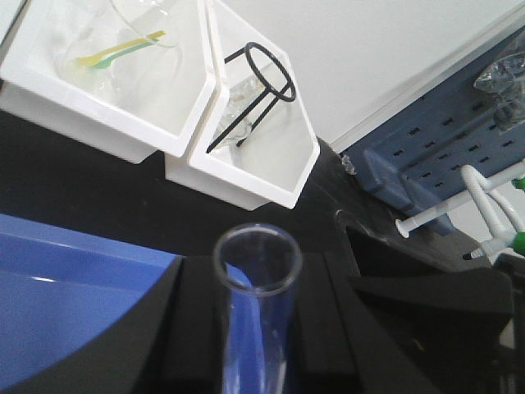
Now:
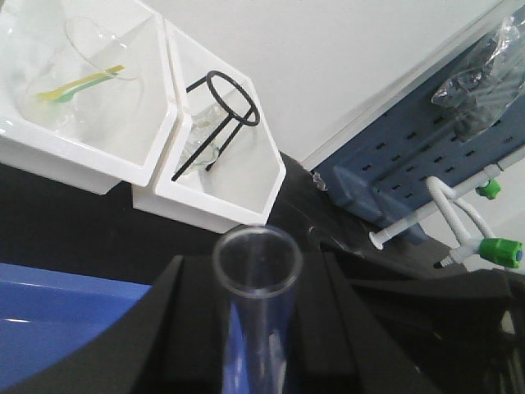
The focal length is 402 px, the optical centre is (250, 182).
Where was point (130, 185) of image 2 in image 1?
[164, 155]
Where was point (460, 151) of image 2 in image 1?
[498, 140]
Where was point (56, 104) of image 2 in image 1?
[93, 70]
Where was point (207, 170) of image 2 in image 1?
[237, 146]
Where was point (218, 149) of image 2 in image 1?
[251, 125]
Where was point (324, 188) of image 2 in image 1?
[353, 172]
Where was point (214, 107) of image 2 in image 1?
[250, 81]
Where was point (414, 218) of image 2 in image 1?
[444, 208]
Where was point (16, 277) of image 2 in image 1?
[55, 238]
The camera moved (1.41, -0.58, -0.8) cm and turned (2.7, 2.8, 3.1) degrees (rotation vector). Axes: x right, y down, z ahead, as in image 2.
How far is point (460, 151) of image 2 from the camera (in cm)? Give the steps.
In image 1: (498, 140)
Lens distortion: small
With the camera's turn undone = (498, 140) rotated by (-2.7, -2.8, -3.1) degrees = (469, 148)
Shift in x = 469 - 460 = 9 px, too small to triangulate
Depth by eye: about 90.8 cm
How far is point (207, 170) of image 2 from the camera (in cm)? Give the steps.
In image 1: (237, 146)
Lens distortion: small
With the camera's turn undone = (237, 146) rotated by (-2.7, -2.8, -3.1) degrees = (216, 166)
Shift in x = 216 - 207 = 9 px, too small to triangulate
Depth by eye: about 55.6 cm
